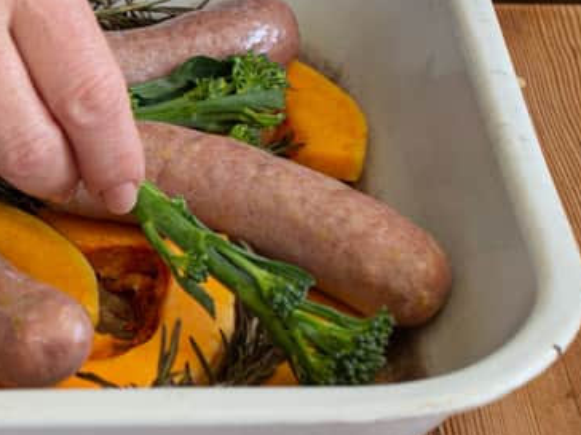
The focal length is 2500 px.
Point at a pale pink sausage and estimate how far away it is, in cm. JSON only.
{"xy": [300, 220], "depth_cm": 69.7}
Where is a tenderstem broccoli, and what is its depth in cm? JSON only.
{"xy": [169, 236], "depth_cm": 67.7}
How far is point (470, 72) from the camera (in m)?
0.722
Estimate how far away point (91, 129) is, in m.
0.623
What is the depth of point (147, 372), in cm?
65.7
